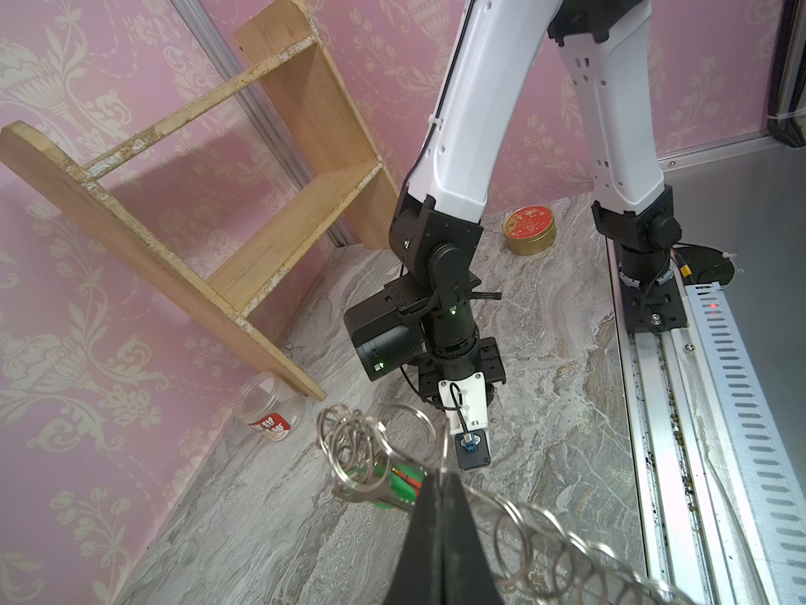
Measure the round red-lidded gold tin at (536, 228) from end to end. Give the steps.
Real size ≈ 9.3 cm
Opposite edges: (505, 237), (554, 223)
Size in pixels = √((554 - 505)² + (237 - 223)²) = 51 px
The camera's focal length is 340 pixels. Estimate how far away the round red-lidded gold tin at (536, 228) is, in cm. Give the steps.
Depth = focal length · real size / size in pixels = 340 · 9.3 / 51 = 62.0 cm
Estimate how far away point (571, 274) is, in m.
0.576
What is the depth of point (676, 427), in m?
0.378
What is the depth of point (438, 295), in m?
0.308
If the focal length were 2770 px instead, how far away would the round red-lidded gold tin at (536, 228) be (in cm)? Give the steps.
Depth = focal length · real size / size in pixels = 2770 · 9.3 / 51 = 505.1 cm
